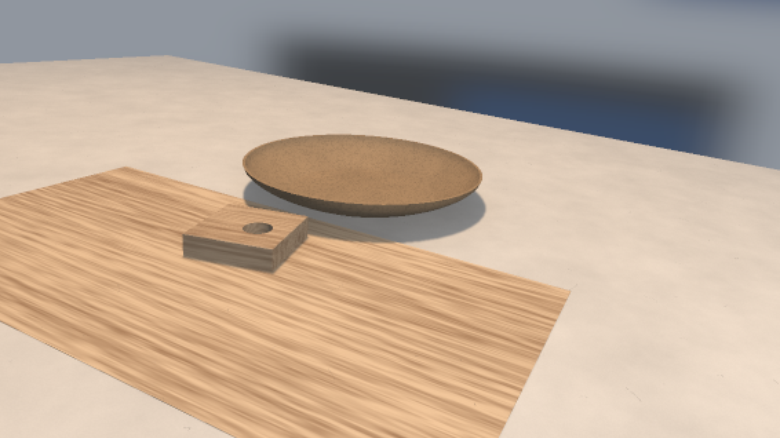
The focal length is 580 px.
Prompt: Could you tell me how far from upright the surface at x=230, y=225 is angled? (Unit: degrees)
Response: 90

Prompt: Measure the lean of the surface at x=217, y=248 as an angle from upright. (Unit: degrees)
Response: 0

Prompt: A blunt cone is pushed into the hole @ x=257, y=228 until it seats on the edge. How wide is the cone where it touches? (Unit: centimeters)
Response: 2.1

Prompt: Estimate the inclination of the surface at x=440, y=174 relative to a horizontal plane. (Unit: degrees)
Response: 27

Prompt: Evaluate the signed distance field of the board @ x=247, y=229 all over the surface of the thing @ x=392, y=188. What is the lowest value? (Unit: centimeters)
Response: 1.2

